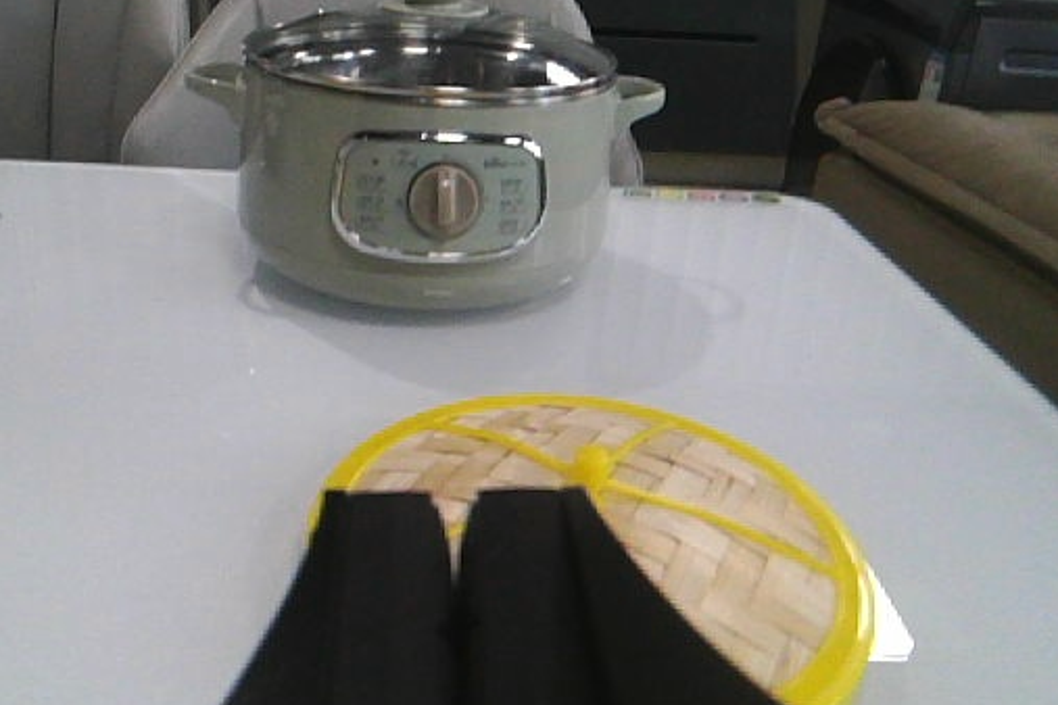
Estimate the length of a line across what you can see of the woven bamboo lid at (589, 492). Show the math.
Real span ≈ 20.8 cm
Edges: (423, 413), (871, 627)
Span in the image = sqrt((871 - 423)^2 + (627 - 413)^2) = 496 px
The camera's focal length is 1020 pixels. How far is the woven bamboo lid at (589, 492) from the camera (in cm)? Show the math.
Distance = focal length * real span / span in the image = 1020 * 20.8 / 496 = 42.8 cm
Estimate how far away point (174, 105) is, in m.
0.95
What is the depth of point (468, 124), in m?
0.56
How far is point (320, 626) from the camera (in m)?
0.09
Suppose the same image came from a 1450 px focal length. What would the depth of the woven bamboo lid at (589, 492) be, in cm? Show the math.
Distance = focal length * real span / span in the image = 1450 * 20.8 / 496 = 60.8 cm
